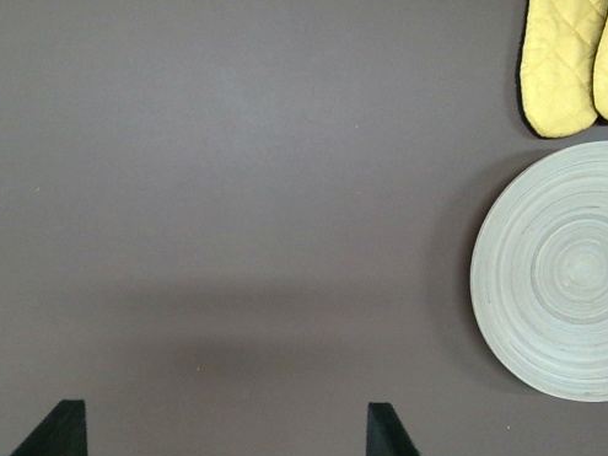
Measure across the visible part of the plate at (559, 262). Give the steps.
Actual size ≈ 28.2 cm
Edge pixels: (559, 151), (559, 396)
Apparent size = 396 - 151 = 245 px
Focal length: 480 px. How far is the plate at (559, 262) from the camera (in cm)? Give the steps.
Depth = focal length · actual size / apparent size = 480 · 28.2 / 245 = 55.2 cm
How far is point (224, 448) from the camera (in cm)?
57.8
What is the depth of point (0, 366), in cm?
56.5
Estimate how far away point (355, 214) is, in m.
0.553
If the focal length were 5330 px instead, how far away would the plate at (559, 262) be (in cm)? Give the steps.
Depth = focal length · actual size / apparent size = 5330 · 28.2 / 245 = 613.5 cm
